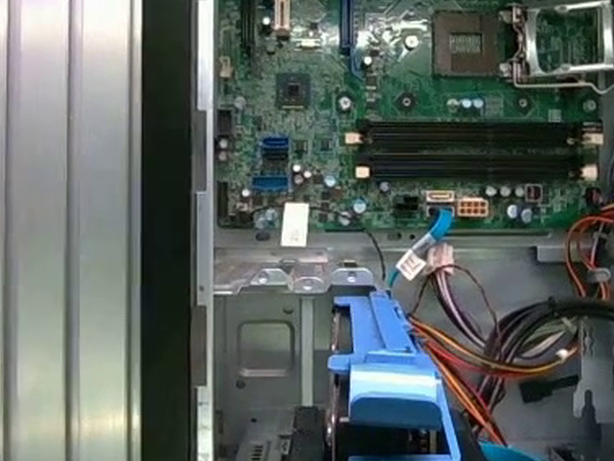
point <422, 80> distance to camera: 15.8 inches
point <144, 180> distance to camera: 9.8 inches
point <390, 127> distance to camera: 15.6 inches
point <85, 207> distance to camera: 16.7 inches
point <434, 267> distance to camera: 15.7 inches
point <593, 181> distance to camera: 15.8 inches
